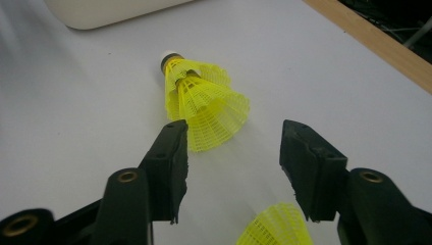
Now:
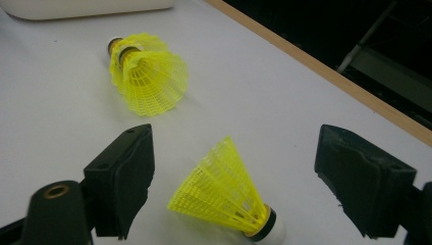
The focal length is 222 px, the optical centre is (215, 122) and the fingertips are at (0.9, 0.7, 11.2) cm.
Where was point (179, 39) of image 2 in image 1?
[236, 37]
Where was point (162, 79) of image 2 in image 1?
[219, 106]
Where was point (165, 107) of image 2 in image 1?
[222, 138]
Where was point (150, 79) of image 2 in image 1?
[206, 104]
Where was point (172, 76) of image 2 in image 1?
[231, 104]
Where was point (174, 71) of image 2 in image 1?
[233, 101]
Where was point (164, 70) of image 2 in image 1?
[222, 98]
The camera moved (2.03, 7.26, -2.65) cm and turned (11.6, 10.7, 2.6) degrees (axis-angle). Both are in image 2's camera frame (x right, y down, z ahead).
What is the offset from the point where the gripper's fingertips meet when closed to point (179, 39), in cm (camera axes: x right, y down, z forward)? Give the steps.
In image 1: (236, 37)
Lens distortion: small
With the camera's turn undone = (236, 37) rotated by (-11.6, -10.7, -2.6) degrees = (192, 86)
Disparity in y = 86 − 39 = 47 px
Pixels from centre = 86 − 122 = -36 px
Depth = (focal length × move down − pixels from centre × move ahead) ÷ disparity = (222 × 7.26 − (-36) × (-2.65)) ÷ 47 = (1611.72 − 95.4) ÷ 47 = 1516.32 ÷ 47 = 32.3 cm
Right of the camera = (x − centre x) × depth ÷ focal length = (179 − 215) × 32.3 ÷ 222 = -5.2 cm
Down from the camera = (y − centre y) × depth ÷ focal length = (39 − 122) × 32.3 ÷ 222 = -12.1 cm
Offset = (right, down, depth) − fingertips = (-5.2, -12.1, 32.3) − (0.9, 0.7, 11.2) = (-6.1, -12.8, 21.1) cm
Between the fingers? no
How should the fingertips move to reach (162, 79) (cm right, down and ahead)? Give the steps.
In image 1: (219, 106)
Lens distortion: small
With the camera's turn undone = (219, 106) rotated by (-11.6, -10.7, -2.6) degrees = (177, 152)
Disparity in y = 152 − 79 = 73 px
Pixels from centre = 152 − 122 = 30 px
Depth = (focal length × move down − pixels from centre × move ahead) ÷ disparity = (222 × 7.26 − 30 × (-2.65)) ÷ 73 = (1611.72 − (-79.5)) ÷ 73 = 1691.22 ÷ 73 = 23.2 cm
Right of the camera = (x − centre x) × depth ÷ focal length = (162 − 215) × 23.2 ÷ 222 = -5.5 cm
Down from the camera = (y − centre y) × depth ÷ focal length = (79 − 122) × 23.2 ÷ 222 = -4.5 cm
Offset = (right, down, depth) − fingertips = (-5.5, -4.5, 23.2) − (0.9, 0.7, 11.2) = (-6.4, -5.2, 12.0) cm
Between the fingers? no
